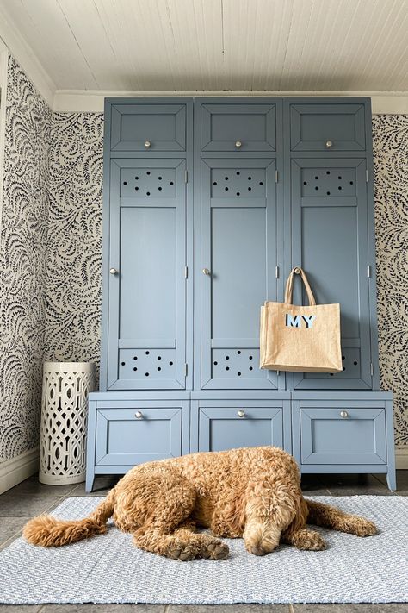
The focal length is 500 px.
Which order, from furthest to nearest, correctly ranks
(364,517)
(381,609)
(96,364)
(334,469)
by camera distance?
1. (96,364)
2. (334,469)
3. (364,517)
4. (381,609)

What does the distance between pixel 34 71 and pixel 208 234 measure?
1.40m

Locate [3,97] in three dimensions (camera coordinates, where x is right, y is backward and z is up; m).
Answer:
(-1.00, -2.46, 1.03)

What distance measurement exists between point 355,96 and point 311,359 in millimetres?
1827

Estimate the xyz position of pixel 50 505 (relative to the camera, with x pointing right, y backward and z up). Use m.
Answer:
(-0.68, -2.21, -0.88)

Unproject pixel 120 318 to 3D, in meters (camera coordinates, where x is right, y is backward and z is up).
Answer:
(-0.45, -2.66, -0.06)

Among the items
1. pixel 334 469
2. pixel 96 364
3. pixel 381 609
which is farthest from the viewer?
pixel 96 364

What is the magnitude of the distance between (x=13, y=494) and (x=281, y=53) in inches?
106

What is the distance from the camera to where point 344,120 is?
2.75 meters

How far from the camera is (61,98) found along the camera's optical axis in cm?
320

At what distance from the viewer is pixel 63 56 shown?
2.84 m

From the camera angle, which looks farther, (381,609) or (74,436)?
(74,436)

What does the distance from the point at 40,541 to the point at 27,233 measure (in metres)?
1.74

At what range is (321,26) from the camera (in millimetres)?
2523

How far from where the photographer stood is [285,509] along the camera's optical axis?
1522 mm

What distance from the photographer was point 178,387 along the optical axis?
260cm

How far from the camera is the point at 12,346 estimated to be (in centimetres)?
256

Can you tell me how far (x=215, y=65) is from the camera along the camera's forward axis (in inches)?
114

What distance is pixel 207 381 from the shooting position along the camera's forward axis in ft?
8.54

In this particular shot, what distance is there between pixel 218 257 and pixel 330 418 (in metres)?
1.02

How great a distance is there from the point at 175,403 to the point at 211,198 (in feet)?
3.66

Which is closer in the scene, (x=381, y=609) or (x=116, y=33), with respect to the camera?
(x=381, y=609)

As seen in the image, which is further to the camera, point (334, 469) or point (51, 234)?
point (51, 234)
